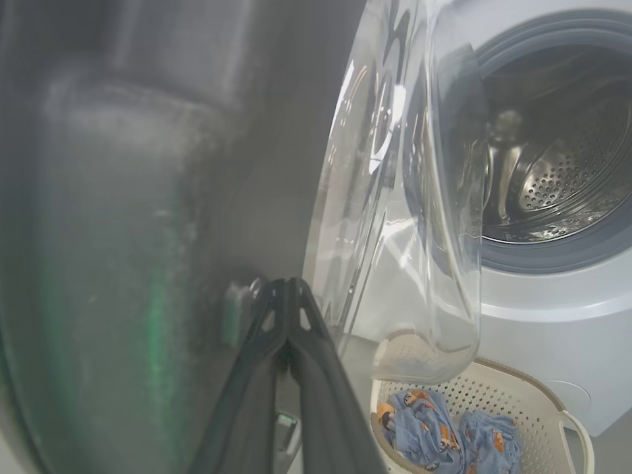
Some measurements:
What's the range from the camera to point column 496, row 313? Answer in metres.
0.539 m

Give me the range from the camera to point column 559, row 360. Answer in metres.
0.535 m

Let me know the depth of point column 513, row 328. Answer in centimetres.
53.5 cm

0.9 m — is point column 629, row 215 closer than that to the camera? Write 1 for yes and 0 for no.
1

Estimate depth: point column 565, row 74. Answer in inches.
15.0 in

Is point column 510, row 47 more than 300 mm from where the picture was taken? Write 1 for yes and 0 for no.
1

